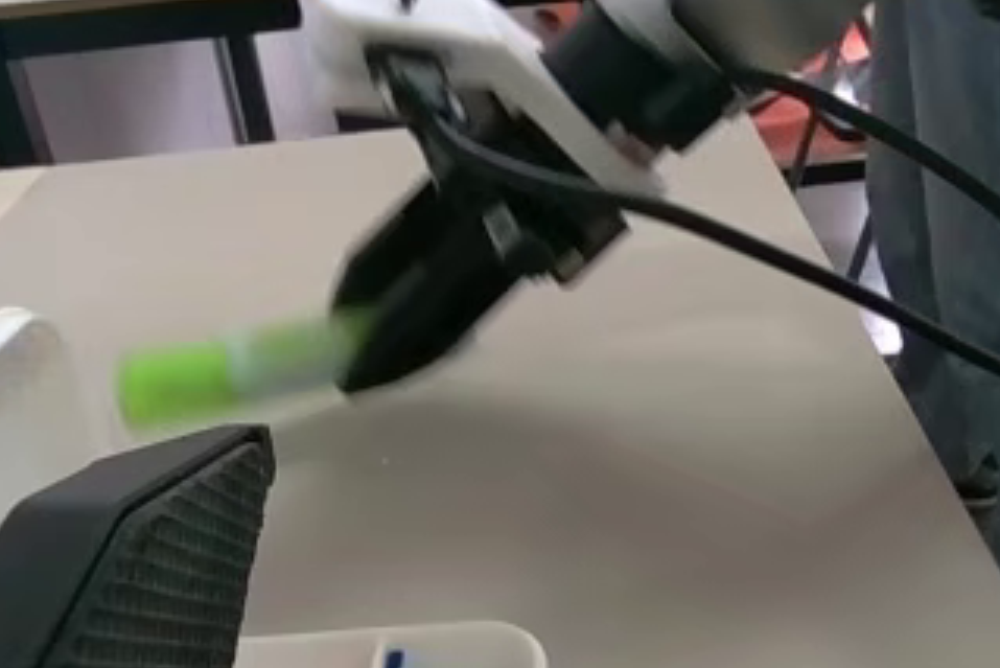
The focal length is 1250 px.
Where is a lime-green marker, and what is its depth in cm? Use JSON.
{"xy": [173, 384], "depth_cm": 38.8}
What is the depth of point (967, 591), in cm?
29.7
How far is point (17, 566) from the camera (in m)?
0.071
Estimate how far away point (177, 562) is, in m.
0.083
